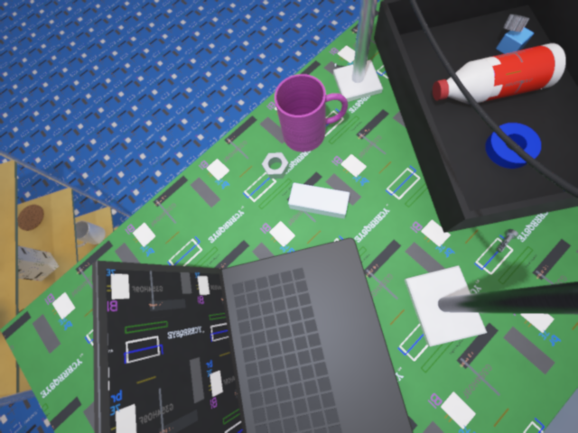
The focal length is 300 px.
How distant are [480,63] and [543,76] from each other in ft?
0.32

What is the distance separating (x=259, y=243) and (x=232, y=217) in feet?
0.21

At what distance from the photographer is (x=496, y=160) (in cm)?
47.7

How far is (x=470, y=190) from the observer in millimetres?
474

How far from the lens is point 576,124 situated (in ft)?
1.60

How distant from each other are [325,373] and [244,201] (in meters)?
0.29

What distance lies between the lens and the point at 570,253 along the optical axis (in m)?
0.43

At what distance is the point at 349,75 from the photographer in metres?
0.55

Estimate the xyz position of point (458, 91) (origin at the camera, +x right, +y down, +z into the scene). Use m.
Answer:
(0.271, -0.201, 0.483)

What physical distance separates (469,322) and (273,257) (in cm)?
28.6

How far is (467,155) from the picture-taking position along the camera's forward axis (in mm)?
492

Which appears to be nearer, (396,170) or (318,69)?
(396,170)

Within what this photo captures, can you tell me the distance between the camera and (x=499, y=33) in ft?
1.82

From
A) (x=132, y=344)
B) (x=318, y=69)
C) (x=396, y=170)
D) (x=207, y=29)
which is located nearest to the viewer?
(x=132, y=344)

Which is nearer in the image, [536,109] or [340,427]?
[340,427]

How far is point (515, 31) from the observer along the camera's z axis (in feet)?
1.64

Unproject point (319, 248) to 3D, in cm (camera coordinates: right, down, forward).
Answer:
(4.7, 4.9, 46.4)

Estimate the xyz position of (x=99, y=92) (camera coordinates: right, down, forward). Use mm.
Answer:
(-1152, -756, 1836)

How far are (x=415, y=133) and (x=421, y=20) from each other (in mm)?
212

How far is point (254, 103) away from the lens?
169.0 cm

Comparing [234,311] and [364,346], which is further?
[234,311]

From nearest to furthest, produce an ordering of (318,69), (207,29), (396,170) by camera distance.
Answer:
(396,170)
(318,69)
(207,29)

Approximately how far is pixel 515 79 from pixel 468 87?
68mm
